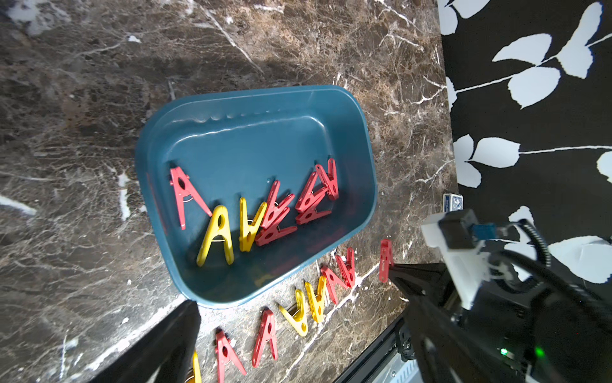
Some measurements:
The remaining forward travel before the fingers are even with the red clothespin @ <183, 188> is 0.124 m.
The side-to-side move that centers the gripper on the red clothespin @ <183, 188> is 0.114 m to the left.
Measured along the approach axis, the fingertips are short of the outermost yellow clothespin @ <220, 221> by 0.129 m.
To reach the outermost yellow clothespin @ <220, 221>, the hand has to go left.
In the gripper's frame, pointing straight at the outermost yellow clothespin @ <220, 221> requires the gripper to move down.
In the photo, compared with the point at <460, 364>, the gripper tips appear higher.
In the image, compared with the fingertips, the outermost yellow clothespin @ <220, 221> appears higher.
